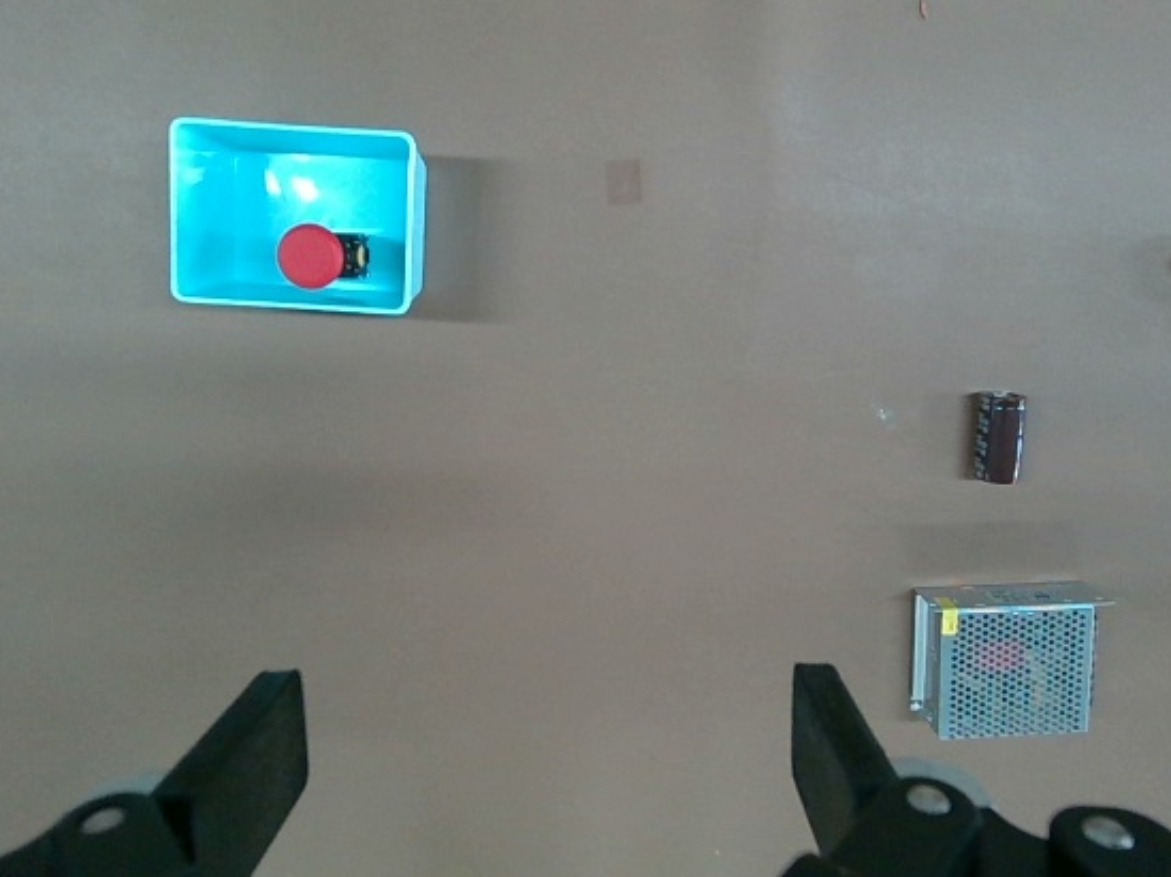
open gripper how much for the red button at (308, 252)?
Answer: My estimate is 38 millimeters.
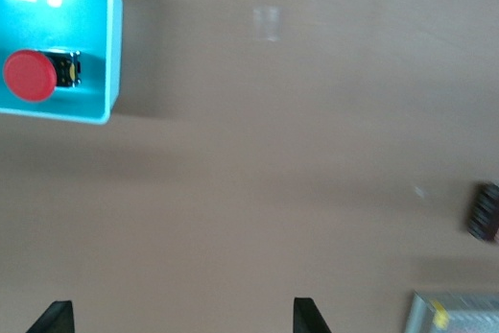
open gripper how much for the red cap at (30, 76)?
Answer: My estimate is 38 millimeters.
